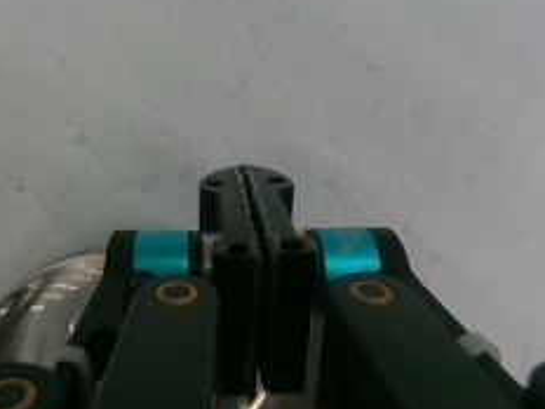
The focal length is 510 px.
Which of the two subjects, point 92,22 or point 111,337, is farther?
point 92,22

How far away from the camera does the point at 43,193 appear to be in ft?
0.419

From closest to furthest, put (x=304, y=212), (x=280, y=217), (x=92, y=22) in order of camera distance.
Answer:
(x=280, y=217)
(x=92, y=22)
(x=304, y=212)

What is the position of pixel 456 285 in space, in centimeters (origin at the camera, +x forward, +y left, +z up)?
(15.7, -5.2, -2.3)

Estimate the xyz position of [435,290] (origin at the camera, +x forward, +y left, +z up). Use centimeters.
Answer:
(15.6, -4.6, -2.4)

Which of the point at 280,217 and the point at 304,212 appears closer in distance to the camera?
the point at 280,217

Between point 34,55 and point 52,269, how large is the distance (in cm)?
5.5

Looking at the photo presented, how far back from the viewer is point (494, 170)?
0.153m

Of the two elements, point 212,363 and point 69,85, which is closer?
point 212,363

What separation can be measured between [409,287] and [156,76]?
3.20 inches

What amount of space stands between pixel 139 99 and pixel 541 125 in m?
0.110

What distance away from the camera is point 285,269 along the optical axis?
80 millimetres

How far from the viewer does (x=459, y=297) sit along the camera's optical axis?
158mm

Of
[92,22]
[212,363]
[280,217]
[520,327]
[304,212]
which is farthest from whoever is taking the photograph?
[520,327]

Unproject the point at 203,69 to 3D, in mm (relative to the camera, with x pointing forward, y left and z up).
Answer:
(131, 18, 35)

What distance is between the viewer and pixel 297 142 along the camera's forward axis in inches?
5.49

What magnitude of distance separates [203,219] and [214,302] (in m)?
0.032

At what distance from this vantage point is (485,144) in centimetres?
15.1

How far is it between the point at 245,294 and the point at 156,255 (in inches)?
0.66

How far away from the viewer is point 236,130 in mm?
136

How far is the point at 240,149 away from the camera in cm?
13.7

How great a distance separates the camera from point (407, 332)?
6.9 cm
